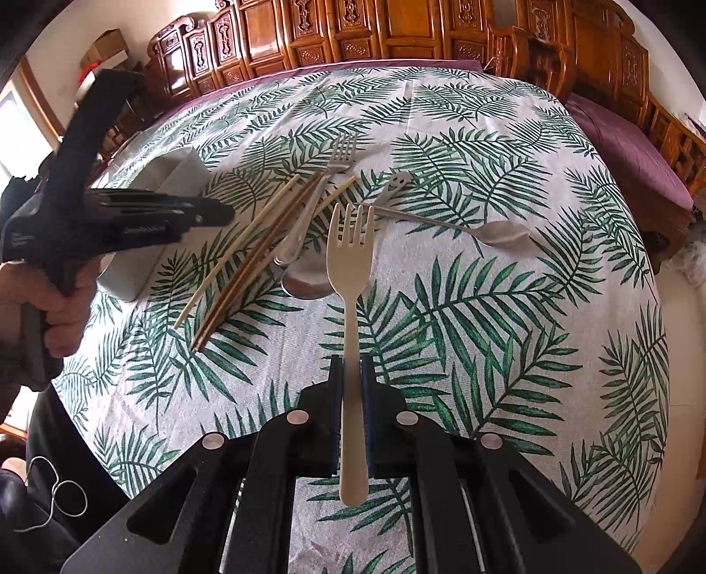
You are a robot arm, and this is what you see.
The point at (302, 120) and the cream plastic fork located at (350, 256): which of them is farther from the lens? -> The point at (302, 120)
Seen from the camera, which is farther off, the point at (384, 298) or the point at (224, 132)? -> The point at (224, 132)
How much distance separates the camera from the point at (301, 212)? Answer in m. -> Around 0.235m
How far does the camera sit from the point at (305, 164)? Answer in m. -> Around 0.273m
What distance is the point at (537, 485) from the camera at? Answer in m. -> Around 0.044m
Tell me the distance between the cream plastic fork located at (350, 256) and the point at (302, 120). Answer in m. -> Around 0.310m
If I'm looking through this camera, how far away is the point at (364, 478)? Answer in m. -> Around 0.084m
